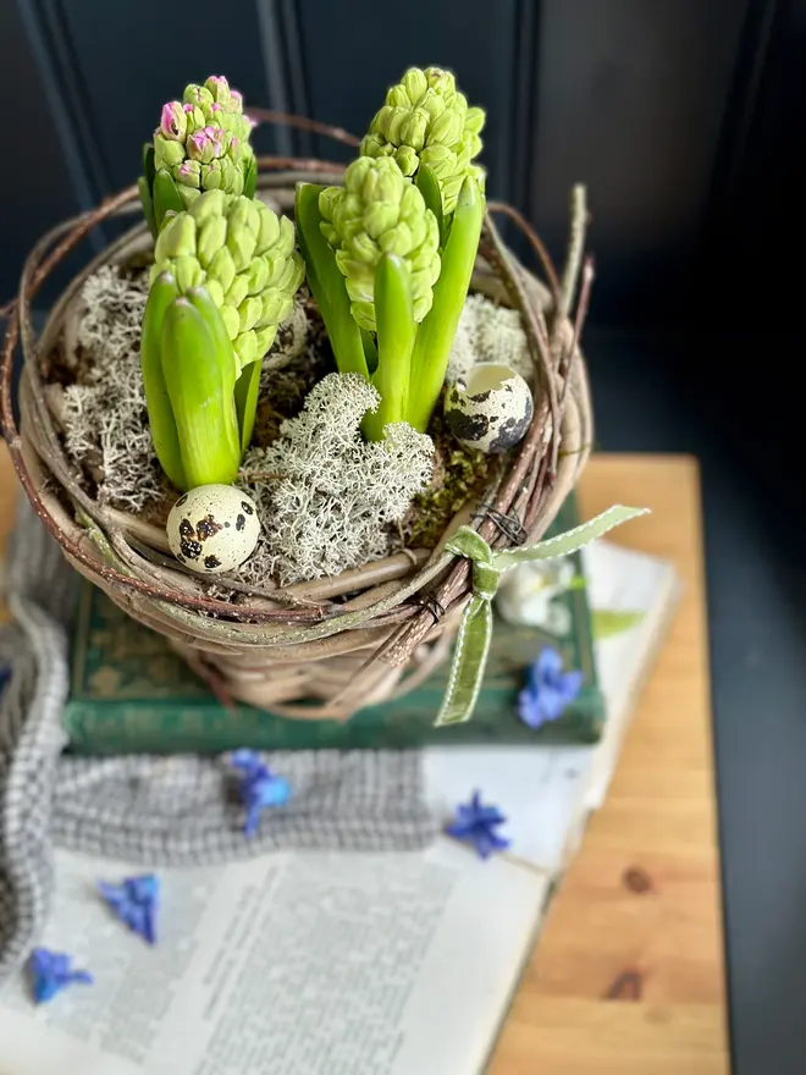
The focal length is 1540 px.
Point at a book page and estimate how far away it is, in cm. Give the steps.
Position in the image: (567, 771)
Opposite edges: (511, 852), (662, 561)
Apparent span = sqrt((662 - 511)**2 + (852 - 561)**2) = 328 px
True span ~ 12.8 cm
Distance = focal length * true span / apparent span = 1540 * 12.8 / 328 = 60.1 cm
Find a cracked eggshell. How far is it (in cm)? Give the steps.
Position in the image: (489, 408)
Opposite edges: (464, 446), (513, 370)
Apparent span = sqrt((513 - 464)**2 + (446 - 370)**2) = 90 px
True span ~ 2.8 cm
Distance = focal length * true span / apparent span = 1540 * 2.8 / 90 = 47.9 cm
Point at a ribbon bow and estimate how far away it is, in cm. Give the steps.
Position in the image: (486, 593)
Opposite edges: (435, 722), (616, 505)
Apparent span = sqrt((616 - 435)**2 + (722 - 505)**2) = 283 px
True span ~ 8.7 cm
Distance = focal length * true span / apparent span = 1540 * 8.7 / 283 = 47.3 cm
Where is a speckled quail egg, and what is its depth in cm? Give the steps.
Position in the image: (213, 528)
Opposite edges: (171, 549), (255, 507)
Apparent span = sqrt((255 - 171)**2 + (549 - 507)**2) = 94 px
True span ~ 2.8 cm
Distance = focal length * true span / apparent span = 1540 * 2.8 / 94 = 45.9 cm
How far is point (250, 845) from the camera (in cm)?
58.0
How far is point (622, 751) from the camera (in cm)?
62.0
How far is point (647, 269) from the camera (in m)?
0.785
